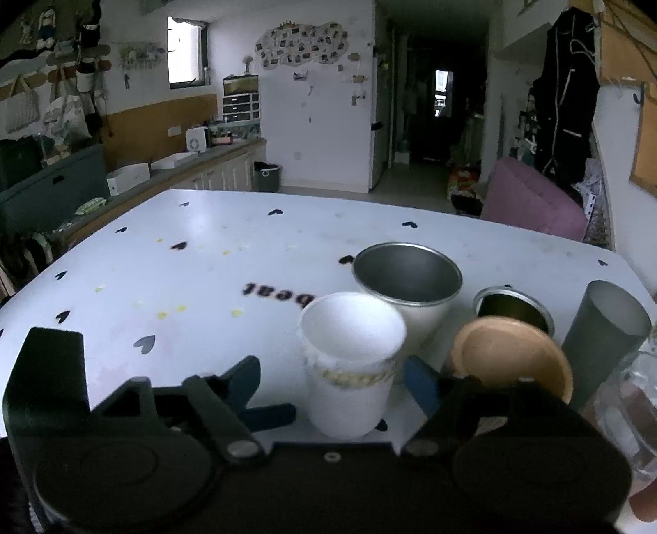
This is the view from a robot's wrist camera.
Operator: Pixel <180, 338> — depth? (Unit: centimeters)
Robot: About 29.9 centimeters.
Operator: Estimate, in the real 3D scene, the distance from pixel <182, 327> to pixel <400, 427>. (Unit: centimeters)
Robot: About 25.2 centimeters.
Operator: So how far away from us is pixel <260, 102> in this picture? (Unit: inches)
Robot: About 100.4 inches.
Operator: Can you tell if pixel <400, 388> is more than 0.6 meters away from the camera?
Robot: No.
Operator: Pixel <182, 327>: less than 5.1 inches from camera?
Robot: No.
